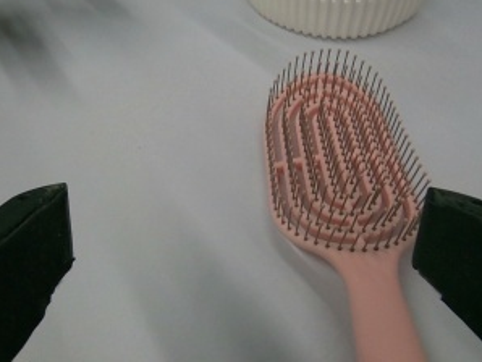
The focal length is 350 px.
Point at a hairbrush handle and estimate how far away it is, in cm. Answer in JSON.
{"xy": [387, 336], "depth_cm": 12.3}
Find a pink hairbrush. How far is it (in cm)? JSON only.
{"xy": [348, 180], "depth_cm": 17.5}
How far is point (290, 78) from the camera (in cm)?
24.9
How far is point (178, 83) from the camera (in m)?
0.263
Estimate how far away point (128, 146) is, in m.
0.230
